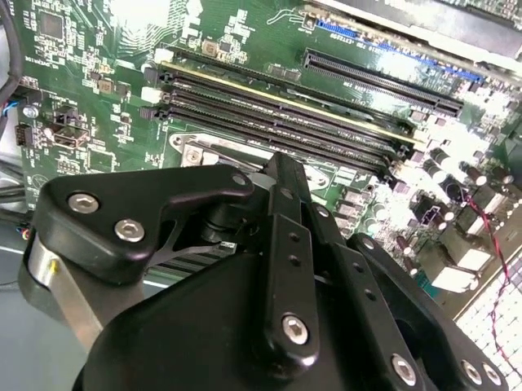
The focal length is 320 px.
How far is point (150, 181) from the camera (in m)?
0.093
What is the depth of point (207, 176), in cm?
10.9
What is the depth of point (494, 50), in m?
0.104
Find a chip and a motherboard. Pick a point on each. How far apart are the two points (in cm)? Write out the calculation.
Chip: pixel (51, 24), depth ~ 16.8 cm
Motherboard: pixel (401, 125), depth ~ 18.1 cm
Offset in the image plane ~ 19.6 cm
Depth offset = 18.1 - 16.8 = 1.3 cm
Straight-line distance = sqrt(offset in the image plane**2 + depth offset**2) = sqrt(19.6**2 + 1.3**2) = 19.6 cm
